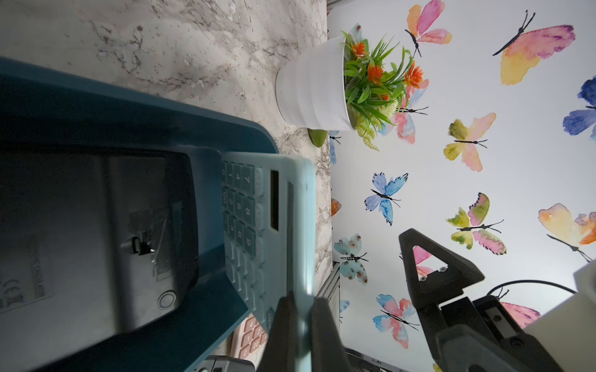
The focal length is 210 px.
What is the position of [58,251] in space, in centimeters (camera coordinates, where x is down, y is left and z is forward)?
(3.0, 12.4, 10.7)

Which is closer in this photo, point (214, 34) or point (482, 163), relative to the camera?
point (214, 34)

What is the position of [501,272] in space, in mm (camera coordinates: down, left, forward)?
(187, -484, 503)

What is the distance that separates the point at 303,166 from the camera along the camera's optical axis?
0.08 m

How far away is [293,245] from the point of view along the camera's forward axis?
0.09 metres

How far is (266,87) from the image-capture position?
1.032ft

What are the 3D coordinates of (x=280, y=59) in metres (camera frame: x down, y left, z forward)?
(-0.202, 0.034, 0.345)

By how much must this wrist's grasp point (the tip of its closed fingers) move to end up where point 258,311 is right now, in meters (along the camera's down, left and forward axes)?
(0.020, 0.026, 0.033)

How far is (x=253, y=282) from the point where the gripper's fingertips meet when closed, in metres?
0.05

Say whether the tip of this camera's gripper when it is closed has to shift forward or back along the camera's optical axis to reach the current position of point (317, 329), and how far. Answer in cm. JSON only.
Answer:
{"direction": "back", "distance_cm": 2.4}

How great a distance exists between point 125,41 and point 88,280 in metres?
0.16

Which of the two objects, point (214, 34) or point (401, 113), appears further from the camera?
point (401, 113)

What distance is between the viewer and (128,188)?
13.2 cm

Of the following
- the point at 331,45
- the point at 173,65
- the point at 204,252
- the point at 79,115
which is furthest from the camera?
the point at 331,45

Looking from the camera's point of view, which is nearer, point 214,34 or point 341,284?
point 214,34

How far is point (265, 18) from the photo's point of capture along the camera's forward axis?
1.008ft

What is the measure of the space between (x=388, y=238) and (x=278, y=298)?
589 millimetres

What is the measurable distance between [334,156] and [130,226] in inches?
22.40

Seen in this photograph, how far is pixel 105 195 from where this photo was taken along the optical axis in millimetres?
121

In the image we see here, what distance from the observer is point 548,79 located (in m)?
0.42

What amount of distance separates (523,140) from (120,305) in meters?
0.70

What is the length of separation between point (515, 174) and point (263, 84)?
0.57 meters

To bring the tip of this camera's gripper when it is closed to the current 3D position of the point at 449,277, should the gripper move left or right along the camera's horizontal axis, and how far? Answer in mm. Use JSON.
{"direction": "right", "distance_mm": 132}

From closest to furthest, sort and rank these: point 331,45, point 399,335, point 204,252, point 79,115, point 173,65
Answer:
1. point 79,115
2. point 173,65
3. point 204,252
4. point 331,45
5. point 399,335

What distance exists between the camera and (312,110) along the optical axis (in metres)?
0.30

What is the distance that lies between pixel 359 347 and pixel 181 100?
84.6 centimetres

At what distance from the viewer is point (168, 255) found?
0.15 meters
